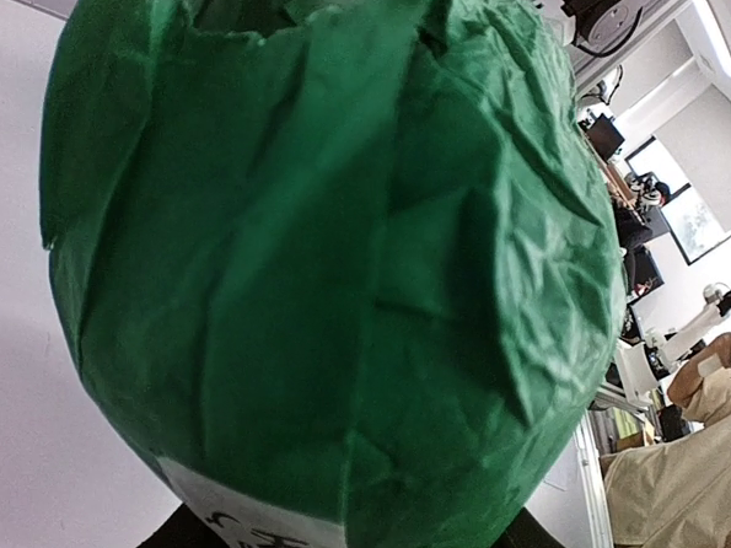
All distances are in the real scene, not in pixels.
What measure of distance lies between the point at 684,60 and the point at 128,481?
5.39 metres

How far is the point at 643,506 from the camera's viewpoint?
65.6 cm

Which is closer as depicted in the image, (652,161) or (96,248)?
(96,248)

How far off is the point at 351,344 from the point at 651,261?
467.4cm

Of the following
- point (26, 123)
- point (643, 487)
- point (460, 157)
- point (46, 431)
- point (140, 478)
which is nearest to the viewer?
point (460, 157)

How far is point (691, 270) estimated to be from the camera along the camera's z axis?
344.3 centimetres

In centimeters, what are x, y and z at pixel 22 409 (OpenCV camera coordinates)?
(-21.7, 8.9, 19.4)

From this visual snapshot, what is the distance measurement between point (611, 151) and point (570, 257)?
3.01 meters

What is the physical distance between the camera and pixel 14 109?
27.6cm

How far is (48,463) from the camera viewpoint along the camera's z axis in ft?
0.62

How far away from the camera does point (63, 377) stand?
0.736 feet

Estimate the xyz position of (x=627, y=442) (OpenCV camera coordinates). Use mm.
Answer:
(2026, 1313, 2632)

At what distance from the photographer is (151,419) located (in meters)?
0.06

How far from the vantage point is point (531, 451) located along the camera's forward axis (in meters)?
0.06

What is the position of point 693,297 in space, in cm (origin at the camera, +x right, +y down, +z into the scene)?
(334.0, 26.9, 336.1)

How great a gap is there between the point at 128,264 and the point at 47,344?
25.0 centimetres

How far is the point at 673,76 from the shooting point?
342.6cm

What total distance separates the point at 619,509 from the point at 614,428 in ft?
8.34

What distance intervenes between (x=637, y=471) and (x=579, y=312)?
985 millimetres

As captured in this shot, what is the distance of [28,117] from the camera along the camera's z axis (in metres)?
0.29

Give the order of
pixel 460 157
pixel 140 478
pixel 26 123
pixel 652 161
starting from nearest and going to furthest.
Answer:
pixel 460 157, pixel 140 478, pixel 26 123, pixel 652 161

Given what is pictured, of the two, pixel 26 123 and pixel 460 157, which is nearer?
pixel 460 157

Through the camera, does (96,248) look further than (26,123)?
No
